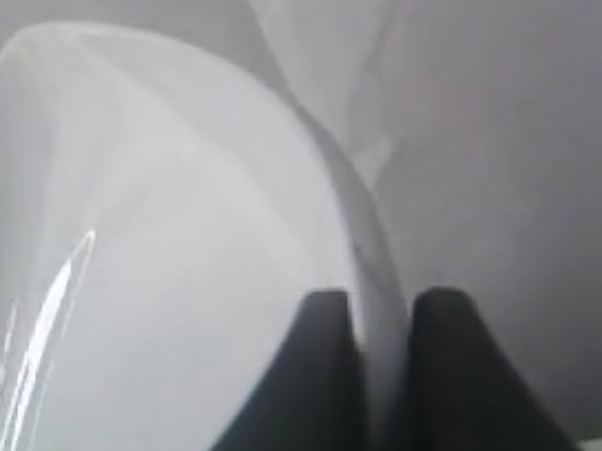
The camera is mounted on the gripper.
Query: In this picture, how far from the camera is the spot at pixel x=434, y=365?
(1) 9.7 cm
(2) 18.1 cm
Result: 1
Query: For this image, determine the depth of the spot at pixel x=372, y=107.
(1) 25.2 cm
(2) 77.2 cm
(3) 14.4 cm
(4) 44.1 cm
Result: 4
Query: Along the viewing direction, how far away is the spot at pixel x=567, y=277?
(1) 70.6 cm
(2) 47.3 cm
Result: 2
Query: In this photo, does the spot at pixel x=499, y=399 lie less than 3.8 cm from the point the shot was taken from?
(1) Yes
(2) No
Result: 2
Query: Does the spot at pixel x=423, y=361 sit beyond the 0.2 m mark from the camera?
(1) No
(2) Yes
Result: 1
